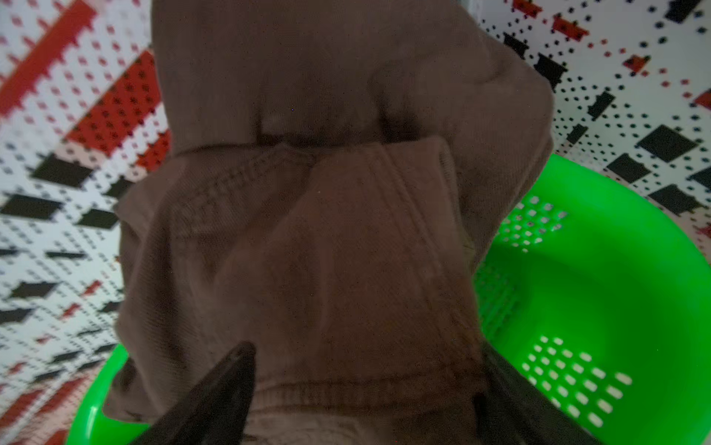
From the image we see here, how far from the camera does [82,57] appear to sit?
5.03 inches

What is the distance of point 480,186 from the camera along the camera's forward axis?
12.5cm

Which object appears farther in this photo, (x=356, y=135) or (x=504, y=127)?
(x=356, y=135)

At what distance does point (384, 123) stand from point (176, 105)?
11.1cm

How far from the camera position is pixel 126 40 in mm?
133

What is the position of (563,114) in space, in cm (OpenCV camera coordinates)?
(16.2, -7.6, 19.3)

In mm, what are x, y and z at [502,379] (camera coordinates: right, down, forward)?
(43, 43, 73)

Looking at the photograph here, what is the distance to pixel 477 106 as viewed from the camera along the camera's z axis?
12.5 cm

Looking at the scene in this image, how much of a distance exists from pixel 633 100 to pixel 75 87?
320 millimetres

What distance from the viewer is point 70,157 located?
0.154 meters

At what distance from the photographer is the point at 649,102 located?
145 mm

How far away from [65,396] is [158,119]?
380 mm

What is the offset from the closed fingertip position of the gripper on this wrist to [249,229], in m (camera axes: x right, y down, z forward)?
(-0.049, -0.047, 0.019)

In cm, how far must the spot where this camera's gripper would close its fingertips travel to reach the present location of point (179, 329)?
9.3

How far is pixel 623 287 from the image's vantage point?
0.403 feet

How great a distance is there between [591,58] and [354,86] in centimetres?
14.8

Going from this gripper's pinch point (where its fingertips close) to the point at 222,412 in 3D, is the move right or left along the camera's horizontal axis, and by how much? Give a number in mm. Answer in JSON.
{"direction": "left", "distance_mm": 41}

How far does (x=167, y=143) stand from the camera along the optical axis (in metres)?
0.180

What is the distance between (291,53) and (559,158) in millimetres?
143

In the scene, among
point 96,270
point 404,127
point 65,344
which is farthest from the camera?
point 65,344

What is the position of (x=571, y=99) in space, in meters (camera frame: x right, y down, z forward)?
(0.155, -0.081, 0.178)

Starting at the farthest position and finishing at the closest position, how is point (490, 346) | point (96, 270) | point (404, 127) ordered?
point (96, 270), point (404, 127), point (490, 346)

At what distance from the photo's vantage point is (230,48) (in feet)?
0.400

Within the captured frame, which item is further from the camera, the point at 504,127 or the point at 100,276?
the point at 100,276

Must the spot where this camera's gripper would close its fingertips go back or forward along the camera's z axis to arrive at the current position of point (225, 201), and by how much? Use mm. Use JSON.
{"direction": "forward", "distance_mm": 20}

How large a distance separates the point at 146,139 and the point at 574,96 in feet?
0.985

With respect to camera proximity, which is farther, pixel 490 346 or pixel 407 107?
pixel 407 107
